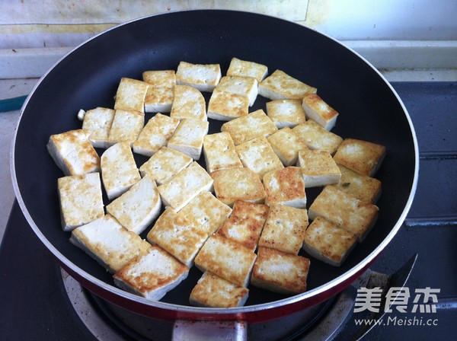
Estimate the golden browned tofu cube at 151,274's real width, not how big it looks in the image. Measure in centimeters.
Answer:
4.5
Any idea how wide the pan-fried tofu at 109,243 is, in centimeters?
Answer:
2.9
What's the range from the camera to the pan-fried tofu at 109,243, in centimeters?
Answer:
39.2
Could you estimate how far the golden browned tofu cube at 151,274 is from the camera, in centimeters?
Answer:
37.7
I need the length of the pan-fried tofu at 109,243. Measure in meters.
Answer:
0.048
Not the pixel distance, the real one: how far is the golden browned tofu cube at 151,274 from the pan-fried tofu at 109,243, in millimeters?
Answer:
36
